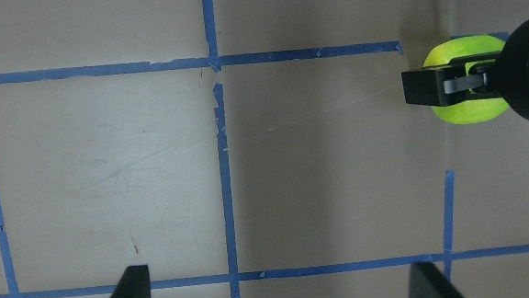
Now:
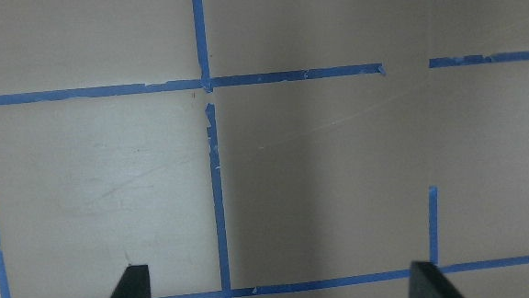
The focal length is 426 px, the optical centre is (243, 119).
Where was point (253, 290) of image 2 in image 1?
[260, 273]
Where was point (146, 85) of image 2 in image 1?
[151, 63]
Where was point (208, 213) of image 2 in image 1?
[216, 196]
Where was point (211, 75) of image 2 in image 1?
[219, 54]
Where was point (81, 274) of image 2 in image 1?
[86, 256]
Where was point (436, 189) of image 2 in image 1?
[453, 174]
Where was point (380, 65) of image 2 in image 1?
[398, 43]
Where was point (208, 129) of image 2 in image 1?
[215, 109]
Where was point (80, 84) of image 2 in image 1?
[82, 61]
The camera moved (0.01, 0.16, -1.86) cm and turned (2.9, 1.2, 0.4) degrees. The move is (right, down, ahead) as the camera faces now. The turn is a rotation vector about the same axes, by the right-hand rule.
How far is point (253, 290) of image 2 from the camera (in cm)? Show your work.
Match in image 1: (260, 273)
Lens distortion: small
Corrected for the turn = (260, 273) rotated by (-2.9, -1.2, -0.4) degrees = (252, 298)
Parallax in y = 298 - 290 = 8 px, too small to triangulate
Depth ≈ 48.4 cm
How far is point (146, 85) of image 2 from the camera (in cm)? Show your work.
Match in image 1: (151, 63)
Lens distortion: small
Corrected for the turn = (151, 63) rotated by (-2.9, -1.2, -0.4) degrees = (142, 85)
Parallax in x = 142 - 146 = -4 px, too small to triangulate
Depth ≈ 43.9 cm
